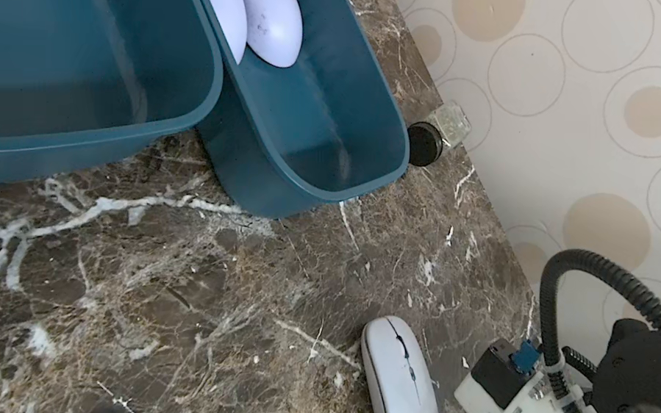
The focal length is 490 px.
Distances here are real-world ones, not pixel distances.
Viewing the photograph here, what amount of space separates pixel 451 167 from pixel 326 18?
25.2 cm

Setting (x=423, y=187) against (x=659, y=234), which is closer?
(x=423, y=187)

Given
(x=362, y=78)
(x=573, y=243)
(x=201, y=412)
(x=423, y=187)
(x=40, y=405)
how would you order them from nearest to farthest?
1. (x=40, y=405)
2. (x=201, y=412)
3. (x=362, y=78)
4. (x=423, y=187)
5. (x=573, y=243)

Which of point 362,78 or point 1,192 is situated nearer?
point 1,192

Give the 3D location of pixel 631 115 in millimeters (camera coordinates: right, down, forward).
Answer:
(372, -105, 572)

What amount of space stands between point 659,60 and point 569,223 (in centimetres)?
21.9

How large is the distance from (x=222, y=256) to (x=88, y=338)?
0.287 feet

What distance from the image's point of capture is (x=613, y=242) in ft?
2.022

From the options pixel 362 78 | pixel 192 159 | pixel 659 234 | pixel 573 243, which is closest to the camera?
pixel 192 159

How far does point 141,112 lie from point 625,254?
0.593 metres

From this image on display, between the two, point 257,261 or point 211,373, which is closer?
point 211,373

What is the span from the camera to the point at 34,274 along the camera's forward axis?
24.2 cm

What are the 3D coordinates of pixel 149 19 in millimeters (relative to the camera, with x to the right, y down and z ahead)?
(-106, -105, 294)

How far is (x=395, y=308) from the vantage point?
41.9 cm

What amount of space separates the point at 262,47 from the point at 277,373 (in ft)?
0.750

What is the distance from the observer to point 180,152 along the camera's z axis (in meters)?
0.320

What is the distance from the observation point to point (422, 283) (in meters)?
0.459

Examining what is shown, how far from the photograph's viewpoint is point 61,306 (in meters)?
0.245

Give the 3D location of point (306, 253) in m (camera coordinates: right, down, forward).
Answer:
(-0.016, 0.031, 0.368)

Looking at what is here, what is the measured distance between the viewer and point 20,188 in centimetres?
24.9

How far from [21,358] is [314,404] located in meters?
0.166

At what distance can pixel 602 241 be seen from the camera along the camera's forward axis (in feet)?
2.046

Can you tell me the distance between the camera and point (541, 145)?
2.114 feet
